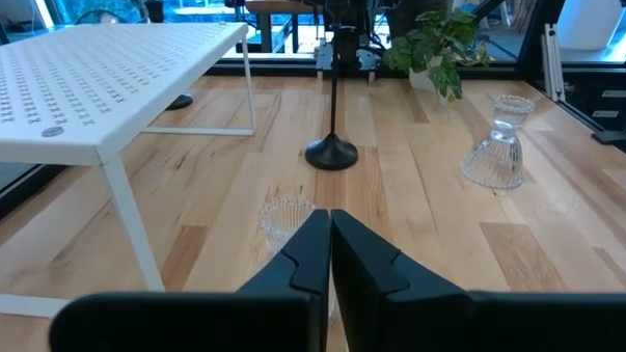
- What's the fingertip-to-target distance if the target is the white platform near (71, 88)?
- Approx. 9 in.
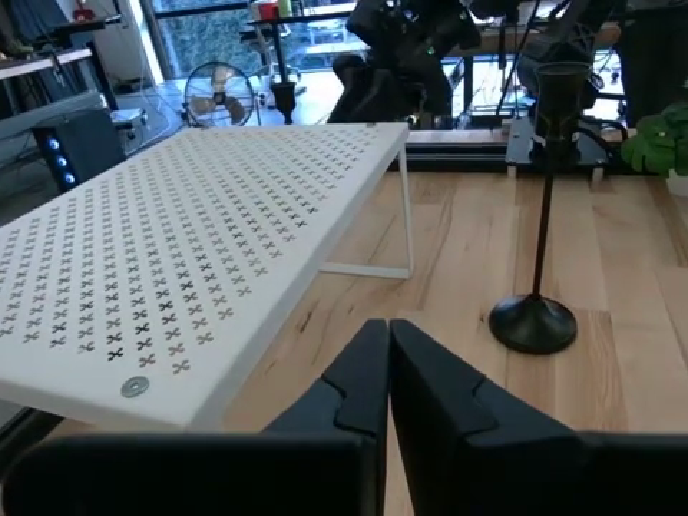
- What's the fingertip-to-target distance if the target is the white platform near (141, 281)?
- Approx. 7 in.
